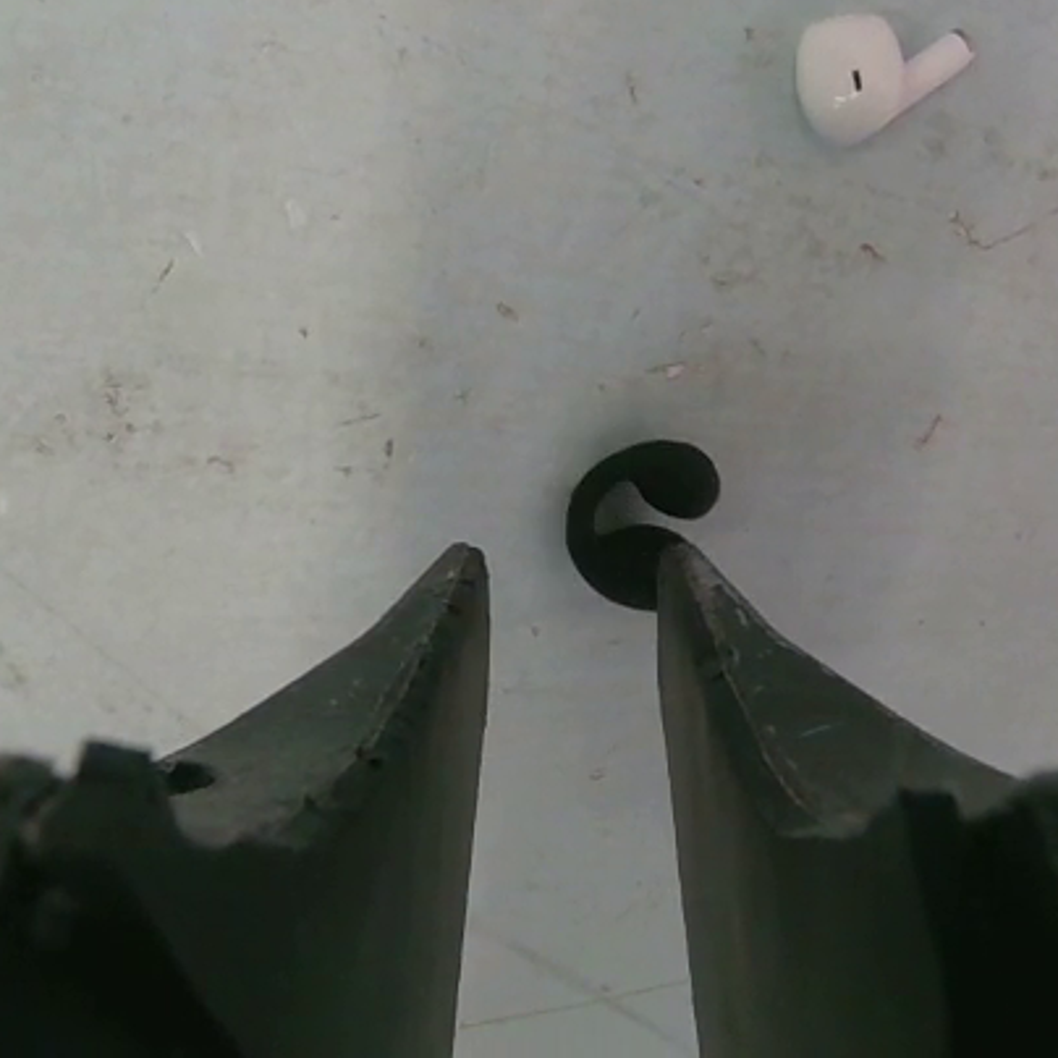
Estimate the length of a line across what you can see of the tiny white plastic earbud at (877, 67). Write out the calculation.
Real span ≈ 1.6 cm
Edge pixels: (842, 16), (907, 109)
Span in the image = √((907 − 842)² + (109 − 16)²) = 113 px
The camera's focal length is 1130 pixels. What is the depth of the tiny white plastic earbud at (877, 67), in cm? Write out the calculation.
Distance from the camera = focal length × real span / span in the image = 1130 × 1.6 / 113 = 16.0 cm
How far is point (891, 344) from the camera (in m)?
0.192
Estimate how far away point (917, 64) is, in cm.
17.0
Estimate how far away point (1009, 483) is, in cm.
21.4
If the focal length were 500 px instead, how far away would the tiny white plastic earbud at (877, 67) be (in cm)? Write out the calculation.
Distance from the camera = focal length × real span / span in the image = 500 × 1.6 / 113 = 7.1 cm
